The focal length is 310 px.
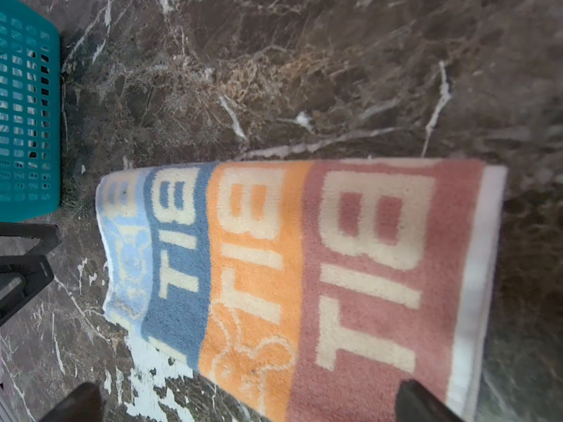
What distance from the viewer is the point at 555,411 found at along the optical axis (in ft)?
0.389

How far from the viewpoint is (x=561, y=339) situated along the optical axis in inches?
4.63

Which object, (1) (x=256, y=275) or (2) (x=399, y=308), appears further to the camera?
(1) (x=256, y=275)

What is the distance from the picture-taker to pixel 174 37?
0.223 metres

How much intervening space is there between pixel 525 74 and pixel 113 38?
0.977 feet

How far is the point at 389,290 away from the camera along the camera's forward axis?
0.131 m

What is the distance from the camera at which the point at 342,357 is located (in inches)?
5.66

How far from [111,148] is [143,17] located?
0.109 meters

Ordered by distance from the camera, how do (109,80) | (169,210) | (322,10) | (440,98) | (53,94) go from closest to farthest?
(440,98)
(322,10)
(169,210)
(109,80)
(53,94)

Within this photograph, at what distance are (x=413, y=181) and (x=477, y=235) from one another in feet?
0.089

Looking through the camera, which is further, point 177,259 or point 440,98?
point 177,259

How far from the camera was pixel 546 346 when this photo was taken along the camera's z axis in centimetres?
12.0

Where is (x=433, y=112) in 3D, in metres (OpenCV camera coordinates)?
(0.062, -0.038, 0.137)

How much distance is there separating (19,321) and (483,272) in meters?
0.622

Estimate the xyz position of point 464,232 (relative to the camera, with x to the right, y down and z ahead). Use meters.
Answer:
(0.063, 0.007, 0.115)

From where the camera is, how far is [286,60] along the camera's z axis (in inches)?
6.83

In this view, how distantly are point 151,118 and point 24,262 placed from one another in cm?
13.7

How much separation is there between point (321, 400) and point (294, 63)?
16.2cm

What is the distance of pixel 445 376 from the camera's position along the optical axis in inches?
4.90

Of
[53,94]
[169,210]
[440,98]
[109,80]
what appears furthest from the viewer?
[53,94]

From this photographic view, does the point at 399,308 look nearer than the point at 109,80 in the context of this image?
Yes

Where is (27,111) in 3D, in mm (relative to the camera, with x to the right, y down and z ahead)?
(-262, -96, 293)

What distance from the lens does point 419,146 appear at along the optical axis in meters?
0.140
